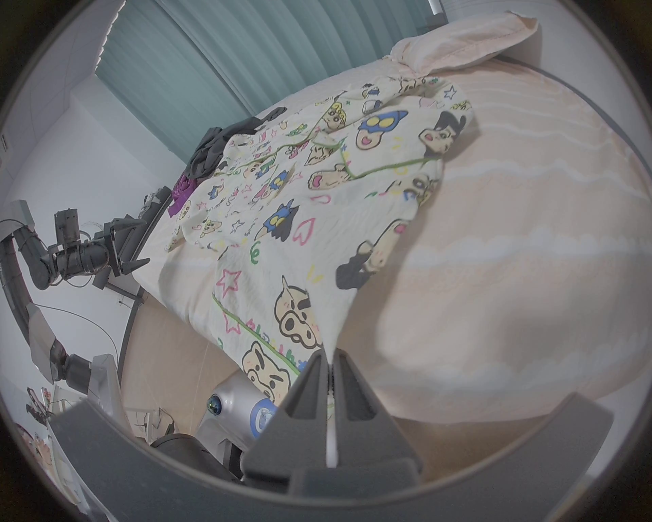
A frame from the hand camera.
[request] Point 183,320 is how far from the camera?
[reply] 19.7 cm
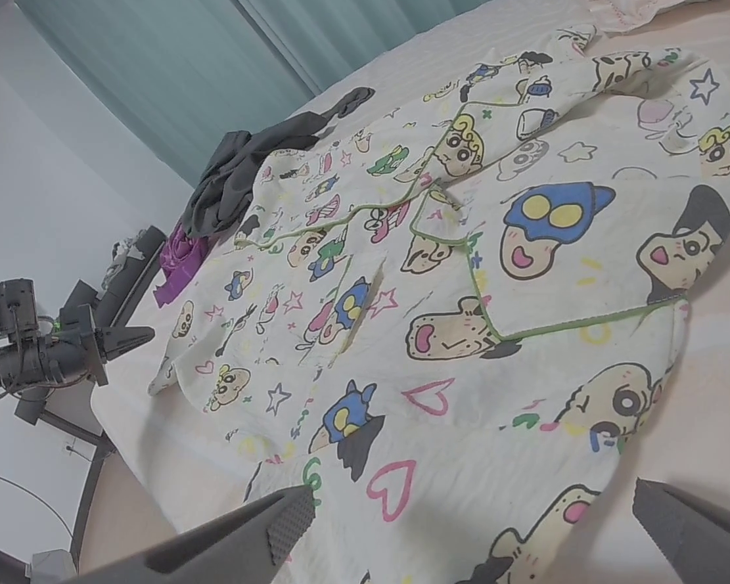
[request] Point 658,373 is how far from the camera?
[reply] 8.0 cm
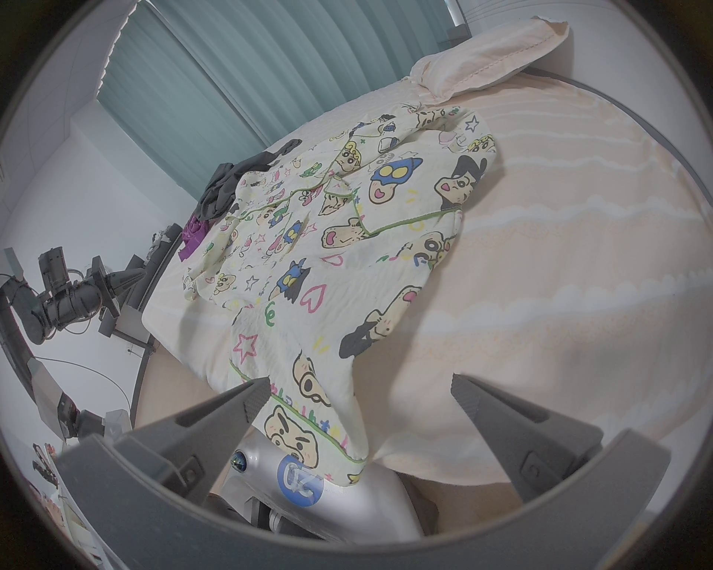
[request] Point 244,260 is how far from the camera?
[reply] 26.2 cm
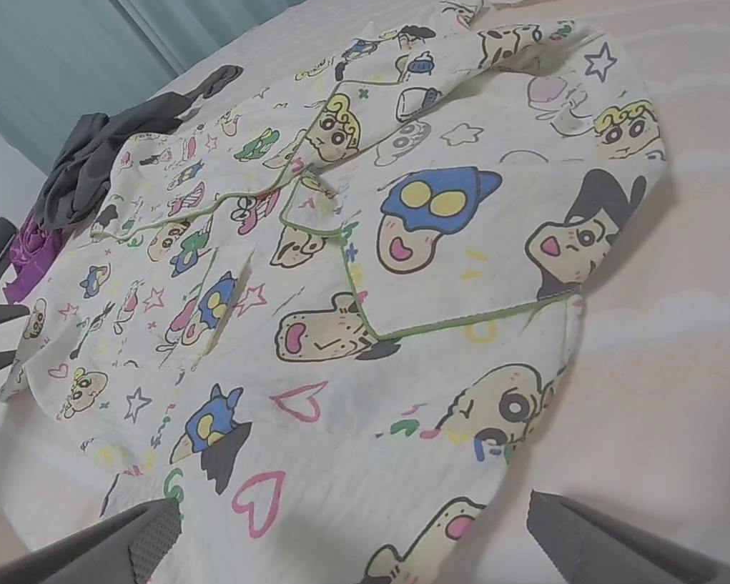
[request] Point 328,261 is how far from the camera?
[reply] 17.4 cm
